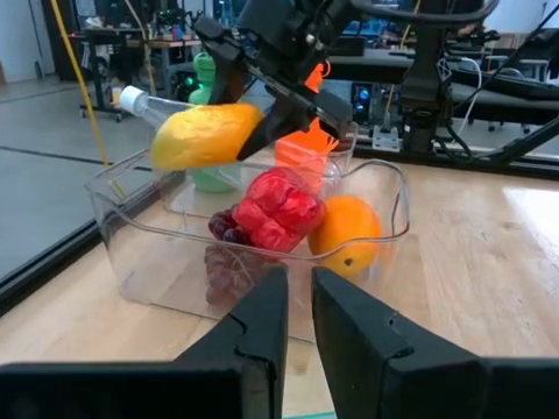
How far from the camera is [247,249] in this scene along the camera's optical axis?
0.28m

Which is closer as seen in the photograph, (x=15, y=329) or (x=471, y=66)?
(x=15, y=329)

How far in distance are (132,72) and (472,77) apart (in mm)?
4393

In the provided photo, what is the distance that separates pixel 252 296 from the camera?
8.4cm

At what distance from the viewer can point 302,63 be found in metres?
0.33

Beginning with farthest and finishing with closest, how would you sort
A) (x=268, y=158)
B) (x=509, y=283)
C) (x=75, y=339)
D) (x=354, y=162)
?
1. (x=354, y=162)
2. (x=268, y=158)
3. (x=509, y=283)
4. (x=75, y=339)

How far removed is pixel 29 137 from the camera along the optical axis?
3629 mm

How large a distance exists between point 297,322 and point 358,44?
3.514 feet

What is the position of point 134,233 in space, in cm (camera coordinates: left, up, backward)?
(11.7, -1.9, -29.8)

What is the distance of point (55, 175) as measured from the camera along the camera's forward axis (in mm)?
2817

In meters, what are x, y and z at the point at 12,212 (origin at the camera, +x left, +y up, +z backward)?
(1.656, -0.018, -2.245)

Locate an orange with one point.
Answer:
(351, 231)

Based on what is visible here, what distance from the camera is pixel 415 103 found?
0.69 metres

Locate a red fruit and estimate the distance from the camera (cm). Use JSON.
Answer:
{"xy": [277, 210], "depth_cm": 30.7}

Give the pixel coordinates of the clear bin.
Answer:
(126,233)

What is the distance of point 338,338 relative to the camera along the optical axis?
8.1cm

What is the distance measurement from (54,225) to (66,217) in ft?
0.36

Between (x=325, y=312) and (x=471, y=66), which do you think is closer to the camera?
(x=325, y=312)

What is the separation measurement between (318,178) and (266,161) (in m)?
0.07

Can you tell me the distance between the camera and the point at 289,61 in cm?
33.1
